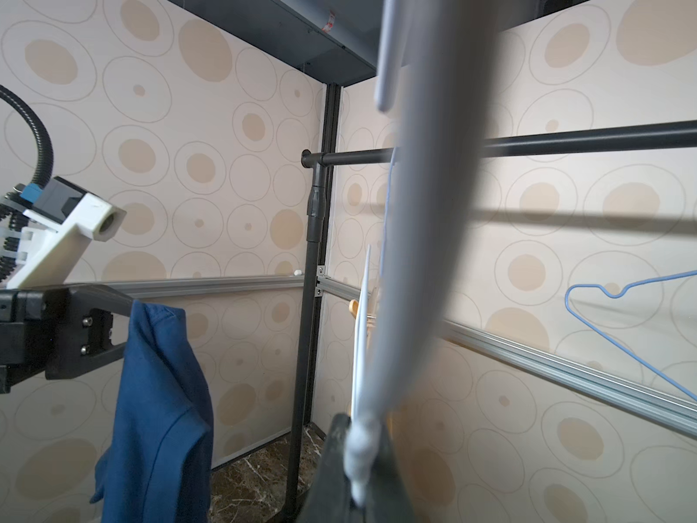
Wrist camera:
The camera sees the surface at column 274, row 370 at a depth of 34.0 in.
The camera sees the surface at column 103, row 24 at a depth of 20.0 in.
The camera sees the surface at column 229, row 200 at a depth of 27.5 in.
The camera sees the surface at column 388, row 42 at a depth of 3.5 in.
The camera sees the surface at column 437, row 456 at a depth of 24.7 in.
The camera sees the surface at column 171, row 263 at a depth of 25.1 in.
